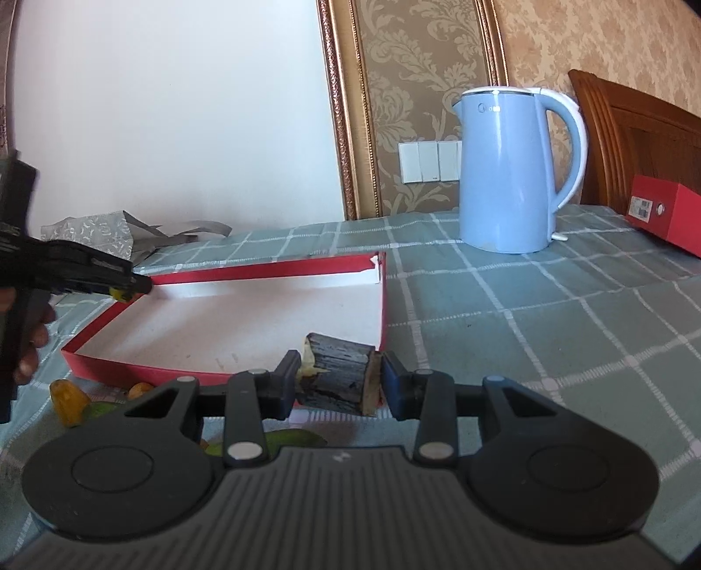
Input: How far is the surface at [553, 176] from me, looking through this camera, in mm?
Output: I'd estimate 372 mm.
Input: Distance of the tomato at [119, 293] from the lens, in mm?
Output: It's about 219 mm away.
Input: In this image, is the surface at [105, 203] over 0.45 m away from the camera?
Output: Yes
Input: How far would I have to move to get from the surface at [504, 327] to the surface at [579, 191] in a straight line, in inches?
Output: Around 27.6 in.
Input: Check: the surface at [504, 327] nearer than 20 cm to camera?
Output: No
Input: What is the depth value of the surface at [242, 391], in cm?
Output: It's roughly 8.1 cm from the lens.
